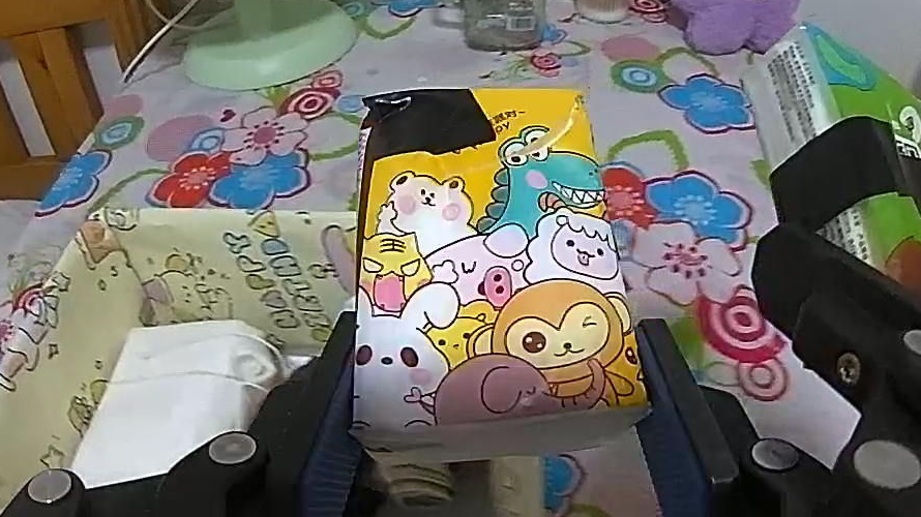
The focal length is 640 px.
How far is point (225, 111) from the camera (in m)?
0.498
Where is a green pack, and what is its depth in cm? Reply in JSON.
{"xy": [814, 83], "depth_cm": 11.8}
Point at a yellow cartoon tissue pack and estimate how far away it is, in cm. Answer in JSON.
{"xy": [493, 311], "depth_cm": 10.6}
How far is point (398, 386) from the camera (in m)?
0.098
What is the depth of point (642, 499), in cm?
24.6
